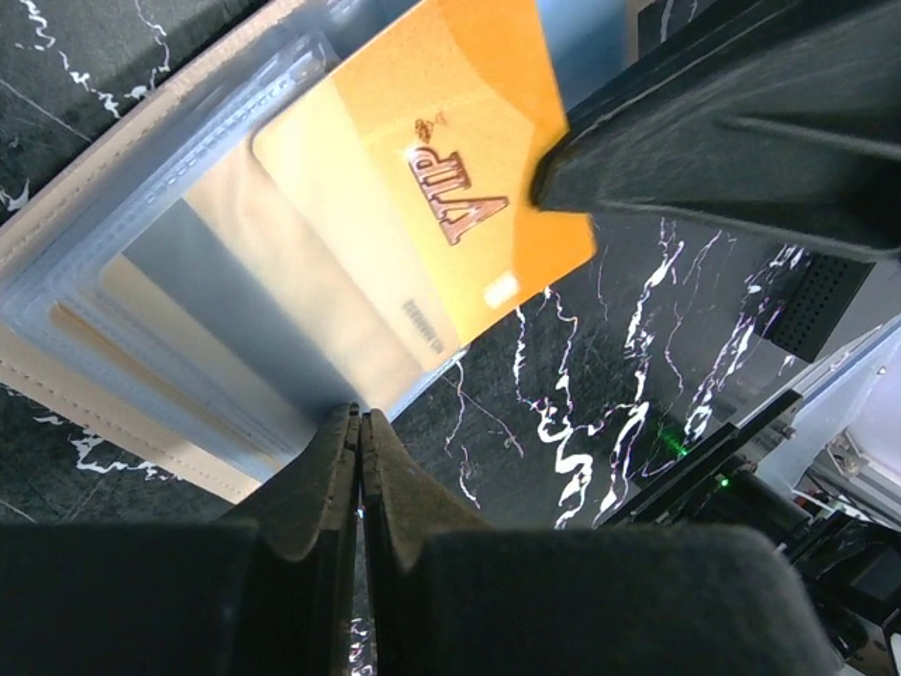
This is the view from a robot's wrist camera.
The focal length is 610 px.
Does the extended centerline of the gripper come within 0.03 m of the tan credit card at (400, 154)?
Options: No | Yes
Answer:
No
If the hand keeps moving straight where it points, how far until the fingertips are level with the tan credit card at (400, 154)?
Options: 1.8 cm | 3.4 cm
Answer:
1.8 cm
